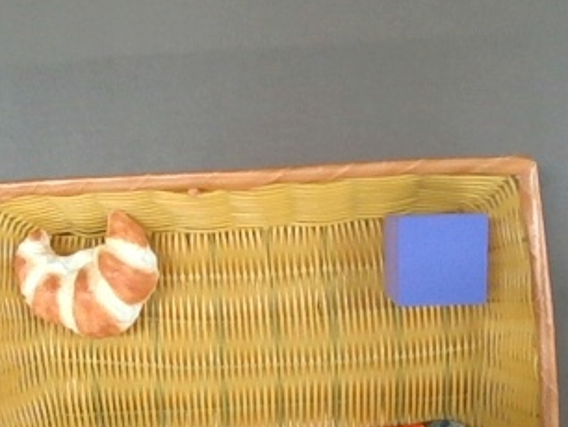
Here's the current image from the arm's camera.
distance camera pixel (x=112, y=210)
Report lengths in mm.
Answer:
Somewhere near 516 mm.
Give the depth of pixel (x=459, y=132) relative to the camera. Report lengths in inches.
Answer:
21.6 in, roughly.
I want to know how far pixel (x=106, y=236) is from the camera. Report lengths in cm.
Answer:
Estimated at 54.5 cm.
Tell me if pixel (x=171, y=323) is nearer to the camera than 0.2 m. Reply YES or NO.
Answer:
NO
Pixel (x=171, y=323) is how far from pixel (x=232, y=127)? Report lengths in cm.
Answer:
Approximately 15.5 cm.
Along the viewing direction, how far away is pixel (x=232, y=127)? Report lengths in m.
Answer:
0.552 m.
